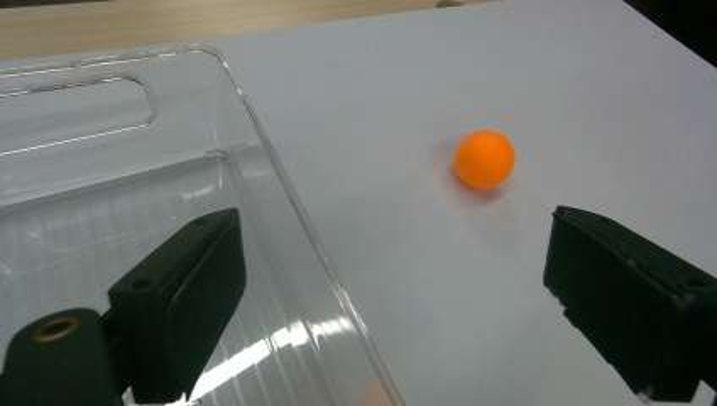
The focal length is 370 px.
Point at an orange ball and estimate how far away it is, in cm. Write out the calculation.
Pixel: (484, 164)
Edge pixels: (455, 159), (514, 159)
Size in the image = 514 - 455 = 59 px
Actual size ≈ 3.8 cm
Depth = focal length × actual size / size in the image = 370 × 3.8 / 59 = 23.8 cm
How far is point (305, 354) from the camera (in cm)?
18.2
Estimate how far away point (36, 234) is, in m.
0.190
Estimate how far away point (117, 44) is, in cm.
29.8
